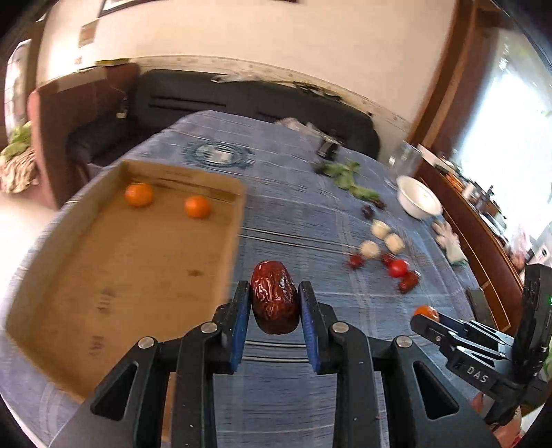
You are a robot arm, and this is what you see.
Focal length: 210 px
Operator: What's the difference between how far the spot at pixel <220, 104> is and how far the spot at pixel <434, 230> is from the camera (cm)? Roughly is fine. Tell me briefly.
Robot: My estimate is 70 centimeters.
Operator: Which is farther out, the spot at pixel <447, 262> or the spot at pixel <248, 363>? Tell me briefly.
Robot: Probably the spot at pixel <447, 262>.
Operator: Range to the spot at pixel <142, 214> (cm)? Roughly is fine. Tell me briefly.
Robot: Somewhere near 24 centimeters.
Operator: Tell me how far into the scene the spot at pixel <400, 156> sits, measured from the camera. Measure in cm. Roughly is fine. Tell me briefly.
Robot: 54 centimeters.
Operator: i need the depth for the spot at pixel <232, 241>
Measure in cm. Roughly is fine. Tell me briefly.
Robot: 21 centimeters or so.
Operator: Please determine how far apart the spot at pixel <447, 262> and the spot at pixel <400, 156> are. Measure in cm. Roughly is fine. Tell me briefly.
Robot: Looks like 35 centimeters.
